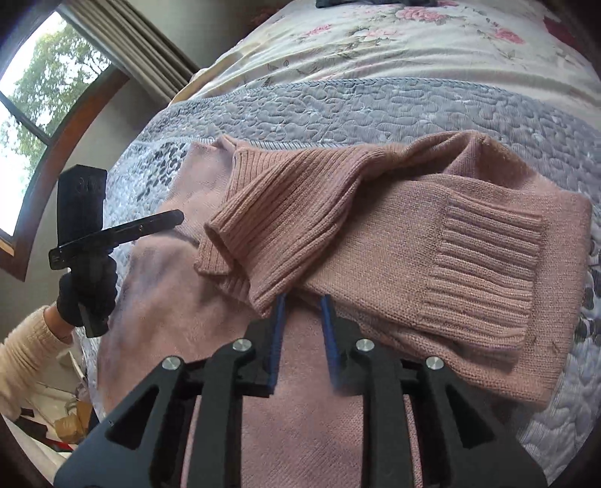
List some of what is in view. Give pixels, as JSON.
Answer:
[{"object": "curtained window", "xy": [33, 94]}]

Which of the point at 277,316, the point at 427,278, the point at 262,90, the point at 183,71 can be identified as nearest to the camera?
the point at 277,316

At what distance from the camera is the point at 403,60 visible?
0.859 ft

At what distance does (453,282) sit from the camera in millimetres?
116

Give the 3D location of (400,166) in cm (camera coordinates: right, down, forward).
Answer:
(8.1, -6.6, 17.0)

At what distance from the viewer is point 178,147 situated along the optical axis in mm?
435

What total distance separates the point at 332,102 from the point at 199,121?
0.335m

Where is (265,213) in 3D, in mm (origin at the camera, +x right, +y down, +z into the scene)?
(-30, -27, 187)

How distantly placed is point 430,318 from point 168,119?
795 mm

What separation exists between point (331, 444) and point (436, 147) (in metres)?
0.235

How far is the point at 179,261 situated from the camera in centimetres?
26.0

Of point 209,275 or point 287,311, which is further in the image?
point 209,275

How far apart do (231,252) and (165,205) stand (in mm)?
213

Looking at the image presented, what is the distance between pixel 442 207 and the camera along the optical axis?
135 millimetres

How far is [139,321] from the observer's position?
24.6 cm

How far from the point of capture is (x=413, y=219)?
0.148 metres

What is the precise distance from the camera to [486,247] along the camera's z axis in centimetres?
11.0
